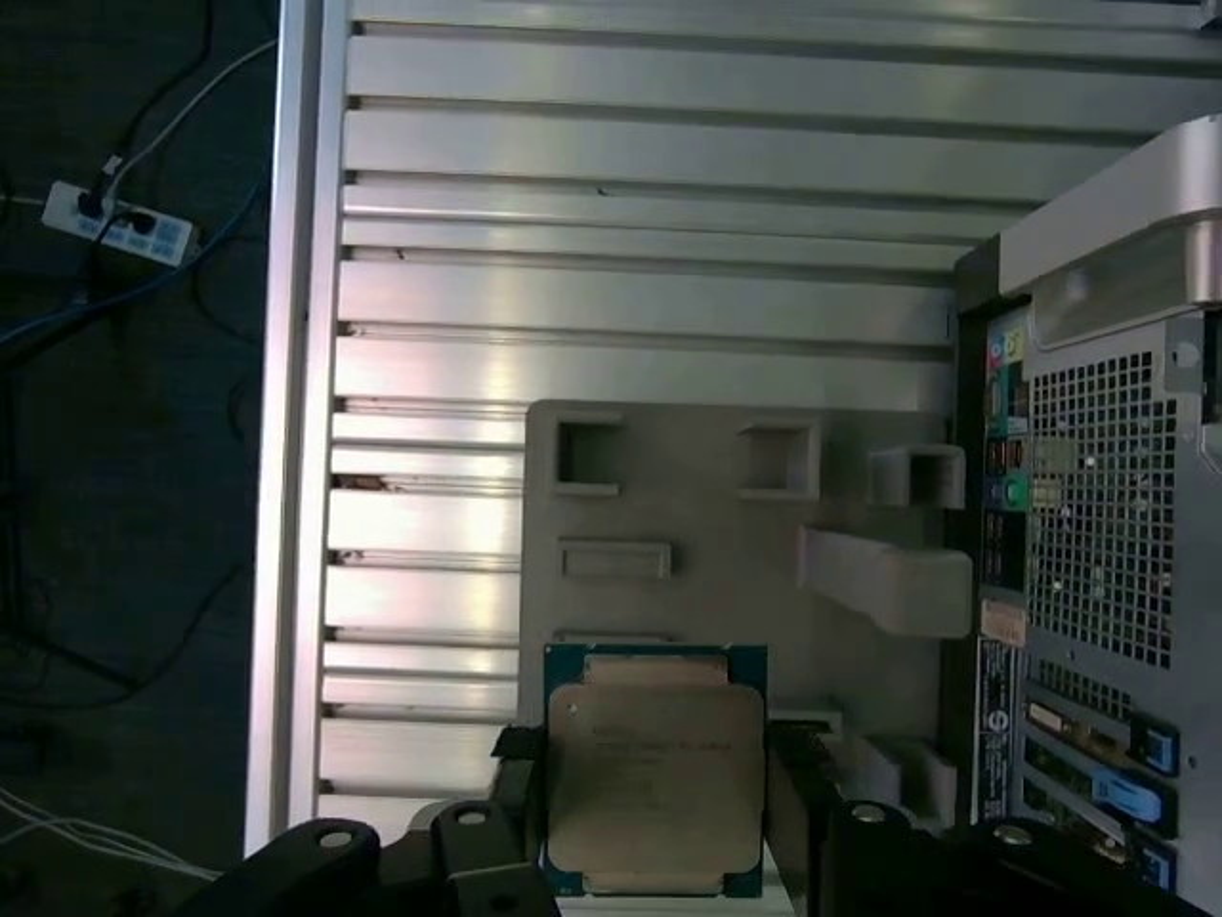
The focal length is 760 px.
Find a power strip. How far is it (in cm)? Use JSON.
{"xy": [167, 243], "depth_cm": 116.1}
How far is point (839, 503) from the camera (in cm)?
38.7
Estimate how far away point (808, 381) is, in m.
0.392
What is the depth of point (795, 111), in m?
0.393
